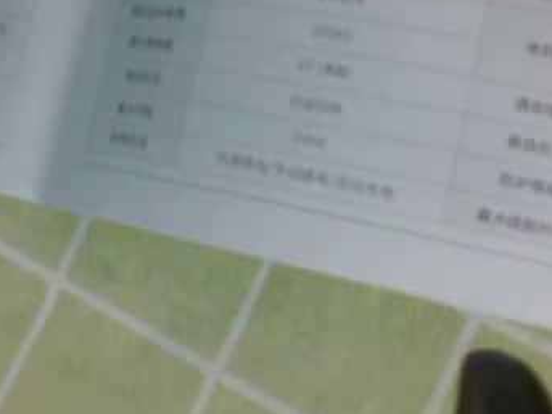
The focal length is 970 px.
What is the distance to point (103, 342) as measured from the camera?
23.9 centimetres

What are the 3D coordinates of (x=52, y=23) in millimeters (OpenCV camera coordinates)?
(-58, -48, 248)

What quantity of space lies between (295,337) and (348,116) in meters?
0.05

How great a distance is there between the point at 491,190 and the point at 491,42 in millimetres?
31

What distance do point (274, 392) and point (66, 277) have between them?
0.06 m

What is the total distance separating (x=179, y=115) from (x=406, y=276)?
63 millimetres

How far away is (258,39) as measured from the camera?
21.8 centimetres

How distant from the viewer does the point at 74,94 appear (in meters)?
0.24

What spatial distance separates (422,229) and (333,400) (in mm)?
46

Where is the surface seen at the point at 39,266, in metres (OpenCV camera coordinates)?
(-0.060, 0.015, 0.246)

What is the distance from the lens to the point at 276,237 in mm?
212

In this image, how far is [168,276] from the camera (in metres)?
0.24

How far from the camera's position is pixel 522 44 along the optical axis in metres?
0.20

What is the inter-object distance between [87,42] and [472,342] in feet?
0.38

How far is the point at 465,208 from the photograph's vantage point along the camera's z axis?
20.4 centimetres

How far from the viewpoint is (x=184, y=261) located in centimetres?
23.5

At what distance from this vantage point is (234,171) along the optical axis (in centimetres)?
21.6

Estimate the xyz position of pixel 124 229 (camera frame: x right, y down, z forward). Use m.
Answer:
(-0.037, 0.006, 0.240)
